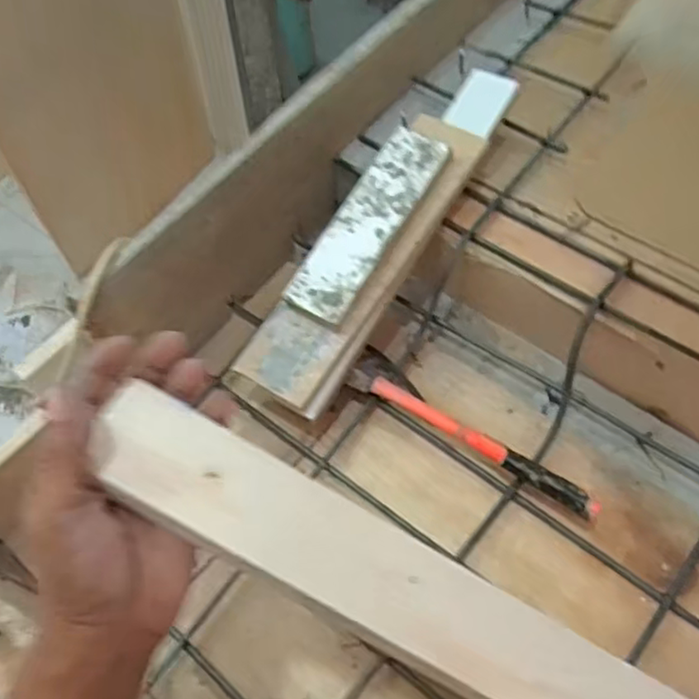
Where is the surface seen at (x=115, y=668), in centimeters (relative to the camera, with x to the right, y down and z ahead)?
(-10.4, 14.2, 29.2)

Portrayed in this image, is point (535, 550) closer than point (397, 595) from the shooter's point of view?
No

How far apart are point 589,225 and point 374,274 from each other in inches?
8.93

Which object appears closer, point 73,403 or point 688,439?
point 73,403

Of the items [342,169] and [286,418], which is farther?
[342,169]

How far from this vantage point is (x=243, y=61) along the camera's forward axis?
5.333 ft

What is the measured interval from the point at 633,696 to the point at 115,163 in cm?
156.7

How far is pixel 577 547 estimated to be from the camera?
57.8 cm

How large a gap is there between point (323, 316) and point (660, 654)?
0.40 metres

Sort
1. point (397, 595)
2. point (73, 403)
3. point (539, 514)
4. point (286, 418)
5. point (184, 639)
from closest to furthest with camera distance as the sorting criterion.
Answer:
point (73, 403) → point (397, 595) → point (184, 639) → point (539, 514) → point (286, 418)

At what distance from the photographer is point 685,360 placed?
0.58 meters

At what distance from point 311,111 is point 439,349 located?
27.3 cm

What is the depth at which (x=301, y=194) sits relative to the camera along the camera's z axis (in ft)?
2.30

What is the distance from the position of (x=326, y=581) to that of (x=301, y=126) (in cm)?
46.8

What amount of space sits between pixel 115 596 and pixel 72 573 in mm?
23

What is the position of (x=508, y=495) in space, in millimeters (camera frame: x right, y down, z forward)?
(143, 131, 592)

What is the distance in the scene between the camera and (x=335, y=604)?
31.4cm

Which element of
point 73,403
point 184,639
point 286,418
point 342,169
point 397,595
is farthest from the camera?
point 342,169

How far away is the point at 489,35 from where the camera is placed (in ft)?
2.63

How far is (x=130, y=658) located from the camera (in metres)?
0.30

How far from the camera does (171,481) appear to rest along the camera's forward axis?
0.31 metres

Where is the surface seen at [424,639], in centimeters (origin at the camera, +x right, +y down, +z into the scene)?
(3.7, 14.2, 32.2)

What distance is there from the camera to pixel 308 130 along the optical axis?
2.170 feet
